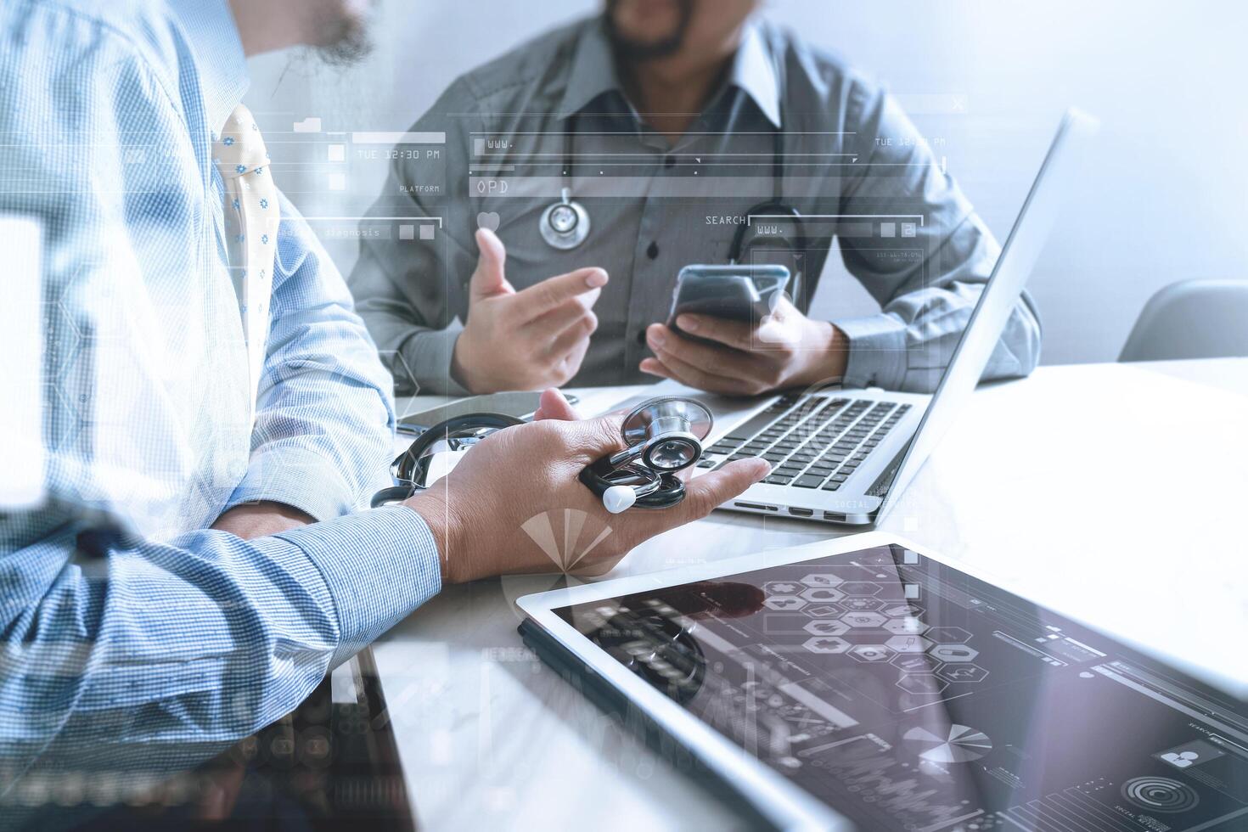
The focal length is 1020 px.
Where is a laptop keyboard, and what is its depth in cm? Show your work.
Pixel: (810, 439)
Edge pixels: (698, 464), (907, 409)
Apparent size = √((907 - 698)² + (464 - 409)²) = 216 px
Real size ≈ 15.4 cm
Distance from the camera = focal length × real size / apparent size = 1020 × 15.4 / 216 = 72.7 cm
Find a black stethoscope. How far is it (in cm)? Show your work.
Pixel: (607, 478)
Edge pixels: (392, 463), (701, 451)
Apparent size = √((701 - 392)² + (463 - 451)²) = 309 px
Real size ≈ 17.7 cm
Distance from the camera = focal length × real size / apparent size = 1020 × 17.7 / 309 = 58.4 cm
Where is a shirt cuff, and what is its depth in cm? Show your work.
Pixel: (372, 569)
Edge pixels: (337, 665), (385, 507)
Apparent size = √((385 - 337)² + (665 - 507)²) = 165 px
Real size ≈ 8.3 cm
Distance from the camera = focal length × real size / apparent size = 1020 × 8.3 / 165 = 51.3 cm
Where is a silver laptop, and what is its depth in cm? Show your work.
Pixel: (883, 424)
Edge pixels: (767, 510), (1096, 121)
Apparent size = √((1096 - 767)² + (510 - 121)²) = 509 px
Real size ≈ 35.3 cm
Distance from the camera = focal length × real size / apparent size = 1020 × 35.3 / 509 = 70.7 cm
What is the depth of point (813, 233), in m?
0.640
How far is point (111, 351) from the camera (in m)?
0.463
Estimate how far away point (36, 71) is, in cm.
45.2
